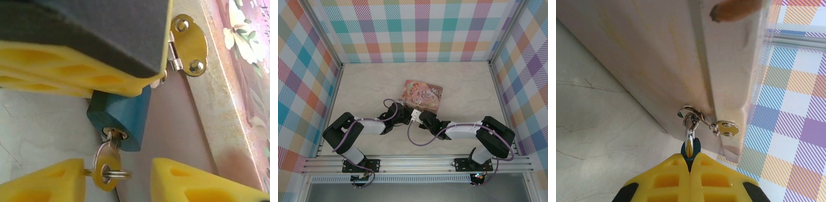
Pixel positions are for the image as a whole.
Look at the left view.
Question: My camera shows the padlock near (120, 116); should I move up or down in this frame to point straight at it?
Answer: up

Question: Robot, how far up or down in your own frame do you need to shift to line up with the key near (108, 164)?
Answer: up 0.007 metres

